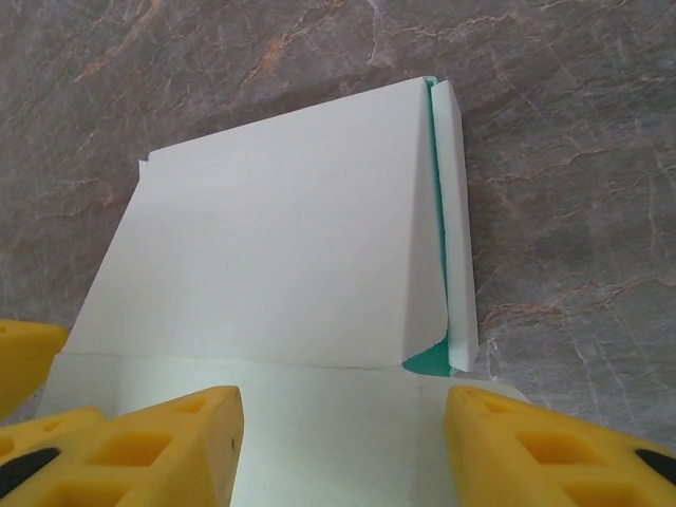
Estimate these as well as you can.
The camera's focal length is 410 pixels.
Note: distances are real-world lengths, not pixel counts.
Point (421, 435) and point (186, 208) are 13.0 centimetres apart.
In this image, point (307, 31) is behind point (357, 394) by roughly 11.3 centimetres.
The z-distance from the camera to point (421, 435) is 9.3 centimetres.
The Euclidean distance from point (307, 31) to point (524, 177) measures 13.6 centimetres.
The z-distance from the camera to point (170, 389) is 13.3 centimetres.
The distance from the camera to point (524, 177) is 16.8 centimetres.
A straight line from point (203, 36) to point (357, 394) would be 24.0 centimetres long.
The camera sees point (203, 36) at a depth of 25.2 centimetres.
